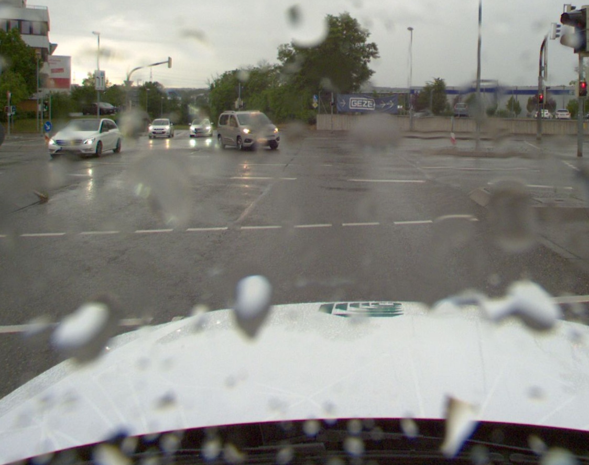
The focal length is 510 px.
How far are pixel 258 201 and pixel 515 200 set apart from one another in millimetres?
4281

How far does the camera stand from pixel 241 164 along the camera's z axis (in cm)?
1620

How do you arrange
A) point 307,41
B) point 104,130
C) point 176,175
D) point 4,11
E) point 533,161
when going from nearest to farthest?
1. point 176,175
2. point 533,161
3. point 104,130
4. point 307,41
5. point 4,11

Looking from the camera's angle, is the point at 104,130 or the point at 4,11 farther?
the point at 4,11

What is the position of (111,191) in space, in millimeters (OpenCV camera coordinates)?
(-3763, -905, 11229)

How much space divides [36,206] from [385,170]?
7862mm

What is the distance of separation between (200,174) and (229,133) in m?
10.7

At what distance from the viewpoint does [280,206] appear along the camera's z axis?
8.69m

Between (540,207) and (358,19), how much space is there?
44.4 m

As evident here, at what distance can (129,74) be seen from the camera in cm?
4227

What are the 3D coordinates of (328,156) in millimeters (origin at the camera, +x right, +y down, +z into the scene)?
(1257, -2617, 18004)

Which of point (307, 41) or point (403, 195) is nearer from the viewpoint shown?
point (403, 195)

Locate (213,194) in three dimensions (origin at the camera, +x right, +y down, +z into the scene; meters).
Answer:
(-1.52, -0.75, 10.16)

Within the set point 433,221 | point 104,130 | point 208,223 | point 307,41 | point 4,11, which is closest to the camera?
point 433,221

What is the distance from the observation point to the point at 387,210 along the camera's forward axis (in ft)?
26.0

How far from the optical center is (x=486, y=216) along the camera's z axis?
7.12 m

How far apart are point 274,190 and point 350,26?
40.2 meters

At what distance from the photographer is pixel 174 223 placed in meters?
7.65

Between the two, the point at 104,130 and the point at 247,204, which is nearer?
the point at 247,204

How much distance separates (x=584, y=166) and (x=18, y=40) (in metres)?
60.2

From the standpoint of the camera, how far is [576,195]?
8169 millimetres

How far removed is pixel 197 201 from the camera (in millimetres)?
9419

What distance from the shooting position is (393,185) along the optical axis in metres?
10.5
